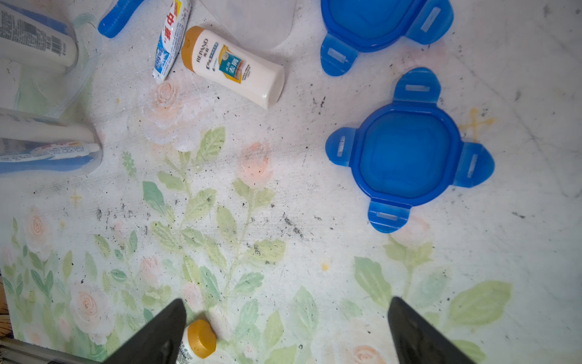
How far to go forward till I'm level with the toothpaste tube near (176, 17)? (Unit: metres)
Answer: Approximately 0.222 metres
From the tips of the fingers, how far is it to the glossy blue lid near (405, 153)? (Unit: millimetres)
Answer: Approximately 157 millimetres
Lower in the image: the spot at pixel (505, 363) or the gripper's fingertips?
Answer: The spot at pixel (505, 363)
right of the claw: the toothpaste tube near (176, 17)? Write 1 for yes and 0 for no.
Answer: 0
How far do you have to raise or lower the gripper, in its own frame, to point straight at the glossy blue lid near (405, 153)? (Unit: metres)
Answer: Up 0.034 metres
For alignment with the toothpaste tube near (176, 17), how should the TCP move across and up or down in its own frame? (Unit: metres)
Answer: Left 0.124 metres; up 0.148 metres
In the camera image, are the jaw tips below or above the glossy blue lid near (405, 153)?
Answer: Below
